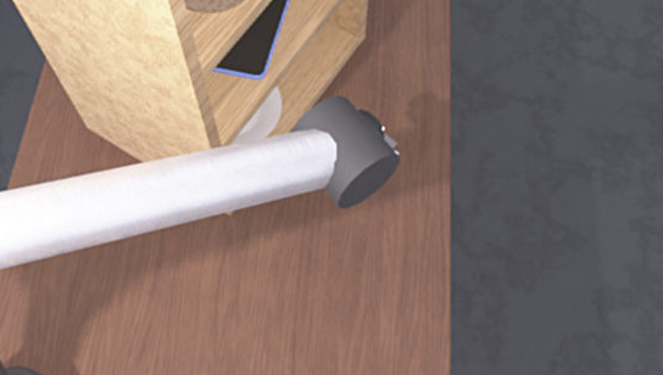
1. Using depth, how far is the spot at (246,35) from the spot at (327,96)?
0.209 metres
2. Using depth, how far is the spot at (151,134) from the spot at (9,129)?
1.174 metres
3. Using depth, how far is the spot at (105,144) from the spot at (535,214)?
1.127 metres
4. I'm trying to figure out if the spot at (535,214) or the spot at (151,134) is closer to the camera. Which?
the spot at (151,134)
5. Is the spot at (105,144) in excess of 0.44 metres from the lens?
yes
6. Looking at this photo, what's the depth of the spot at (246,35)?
0.893 metres
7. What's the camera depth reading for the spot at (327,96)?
1.068 metres
